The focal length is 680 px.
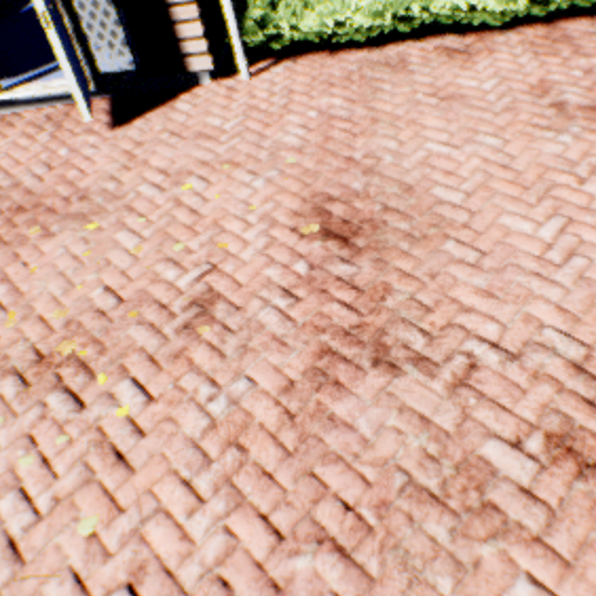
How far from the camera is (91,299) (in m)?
5.22

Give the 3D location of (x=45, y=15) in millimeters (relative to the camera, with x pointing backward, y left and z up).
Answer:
(-6549, 2364, 2691)

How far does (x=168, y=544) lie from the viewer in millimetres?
3514

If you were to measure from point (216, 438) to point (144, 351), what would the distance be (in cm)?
99

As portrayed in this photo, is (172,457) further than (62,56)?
No

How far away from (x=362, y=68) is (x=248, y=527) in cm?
554

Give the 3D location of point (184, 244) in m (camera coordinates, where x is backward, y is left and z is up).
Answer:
(-5.52, 0.88, 0.44)

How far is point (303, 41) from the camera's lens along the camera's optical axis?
8.15 m

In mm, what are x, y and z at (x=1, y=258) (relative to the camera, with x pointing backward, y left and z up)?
(-5932, 2466, 345)

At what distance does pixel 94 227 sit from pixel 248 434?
291 cm

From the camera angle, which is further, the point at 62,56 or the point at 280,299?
the point at 62,56

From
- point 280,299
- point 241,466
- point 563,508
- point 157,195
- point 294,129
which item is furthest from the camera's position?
point 294,129

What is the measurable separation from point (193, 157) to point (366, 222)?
2.24 metres

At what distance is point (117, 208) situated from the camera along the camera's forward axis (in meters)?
6.18

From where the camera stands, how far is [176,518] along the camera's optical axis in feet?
11.8

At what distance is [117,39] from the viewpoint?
8.05 m

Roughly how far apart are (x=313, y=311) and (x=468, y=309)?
3.37ft

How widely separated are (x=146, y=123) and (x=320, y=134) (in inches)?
83.3

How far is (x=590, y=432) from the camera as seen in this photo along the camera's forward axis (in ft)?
11.2

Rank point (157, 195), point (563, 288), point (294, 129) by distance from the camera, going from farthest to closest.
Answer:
point (294, 129) → point (157, 195) → point (563, 288)

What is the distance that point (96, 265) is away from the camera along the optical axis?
5.56 metres

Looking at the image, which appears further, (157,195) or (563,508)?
(157,195)

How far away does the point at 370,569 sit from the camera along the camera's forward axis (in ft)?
10.4
